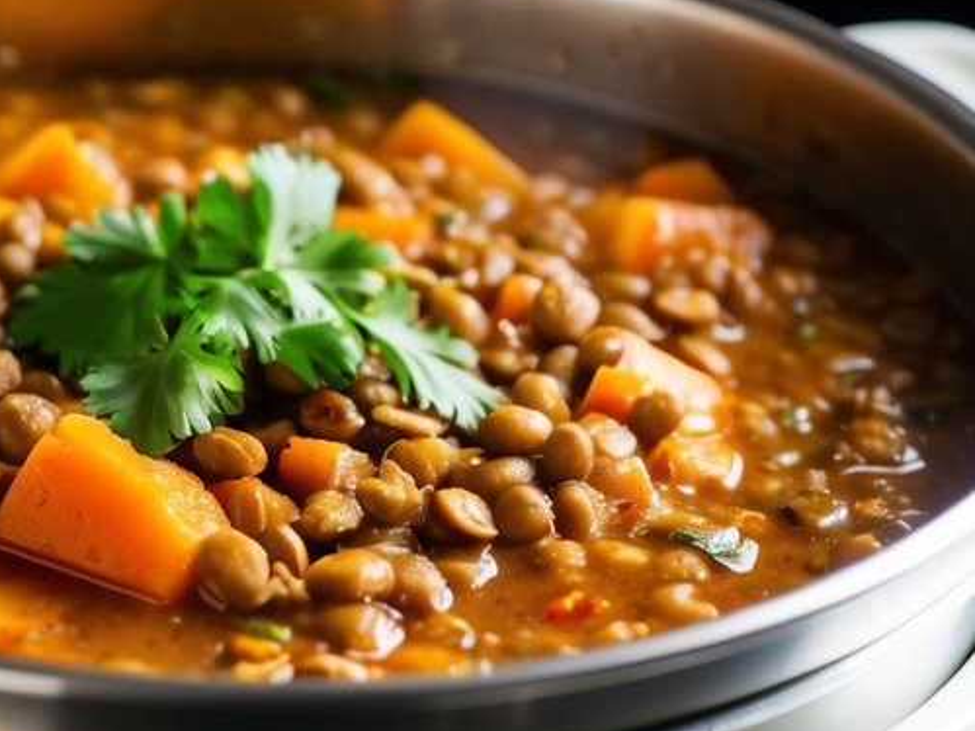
Prompt: How far is the orange carrot chunk at (106, 513) away from the fresh parsley sprig at (233, 305)? Roughly is fine. Reply in plain English.
Response: 2in

